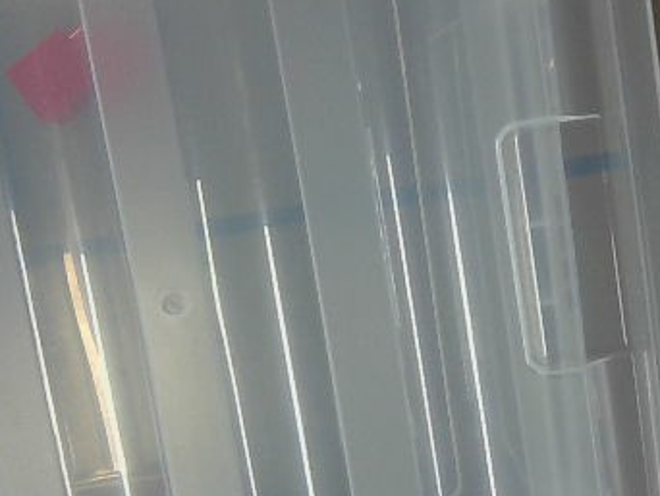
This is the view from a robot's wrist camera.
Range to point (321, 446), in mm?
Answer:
448 mm
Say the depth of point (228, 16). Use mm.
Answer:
423 mm
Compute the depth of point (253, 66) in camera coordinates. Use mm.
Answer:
425 mm
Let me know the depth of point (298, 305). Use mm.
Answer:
440 mm
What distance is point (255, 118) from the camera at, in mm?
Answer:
429 mm
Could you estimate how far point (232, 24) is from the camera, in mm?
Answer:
423 mm
